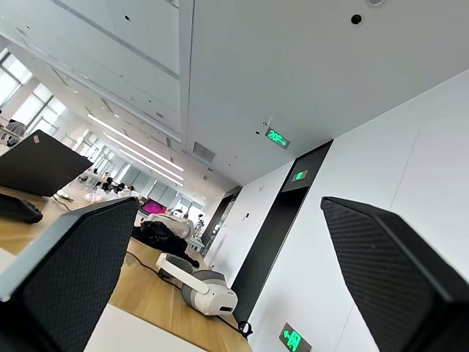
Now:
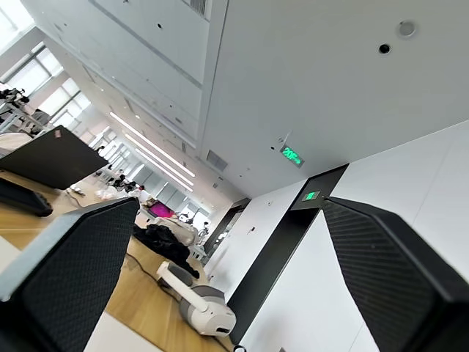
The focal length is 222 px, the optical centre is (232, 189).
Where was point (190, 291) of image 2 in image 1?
[191, 277]
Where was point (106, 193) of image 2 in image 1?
[95, 196]
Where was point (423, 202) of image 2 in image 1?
[405, 168]
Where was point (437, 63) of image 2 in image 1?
[408, 30]
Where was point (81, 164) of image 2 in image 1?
[66, 168]
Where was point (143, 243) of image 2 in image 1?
[139, 239]
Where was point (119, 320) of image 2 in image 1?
[123, 309]
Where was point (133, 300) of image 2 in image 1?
[135, 291]
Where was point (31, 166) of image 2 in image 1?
[13, 176]
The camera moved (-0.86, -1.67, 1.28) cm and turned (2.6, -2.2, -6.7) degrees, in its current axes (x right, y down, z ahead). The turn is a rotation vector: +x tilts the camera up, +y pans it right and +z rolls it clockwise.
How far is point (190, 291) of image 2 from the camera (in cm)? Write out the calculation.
Match in image 1: (191, 277)
Lens distortion: small
Corrected for the turn = (191, 277) rotated by (-2.6, 2.2, 6.7) degrees = (188, 283)
Parallax in y = 283 - 291 = -8 px, too small to triangulate
Depth ≈ 58.5 cm
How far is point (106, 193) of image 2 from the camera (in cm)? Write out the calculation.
Match in image 1: (95, 196)
Lens distortion: small
Corrected for the turn = (95, 196) rotated by (-2.6, 2.2, 6.7) degrees = (106, 191)
Parallax in y = 191 - 193 = -2 px, too small to triangulate
Depth ≈ 143.5 cm
